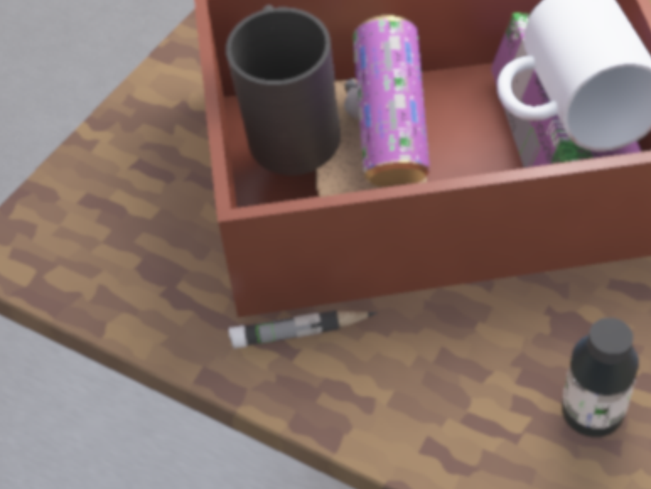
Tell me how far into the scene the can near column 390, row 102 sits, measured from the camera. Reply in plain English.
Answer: Depth: 916 millimeters.
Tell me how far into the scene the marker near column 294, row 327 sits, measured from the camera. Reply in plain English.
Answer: Depth: 898 millimeters.
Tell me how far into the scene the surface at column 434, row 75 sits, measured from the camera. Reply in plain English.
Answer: Depth: 1083 millimeters.
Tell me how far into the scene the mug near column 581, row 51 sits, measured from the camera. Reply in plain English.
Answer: Depth: 859 millimeters.
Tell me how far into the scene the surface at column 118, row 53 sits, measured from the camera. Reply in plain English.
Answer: Depth: 2373 millimeters.
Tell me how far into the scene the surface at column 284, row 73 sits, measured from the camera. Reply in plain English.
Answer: Depth: 975 millimeters.
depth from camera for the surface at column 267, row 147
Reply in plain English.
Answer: It's 942 millimeters away.
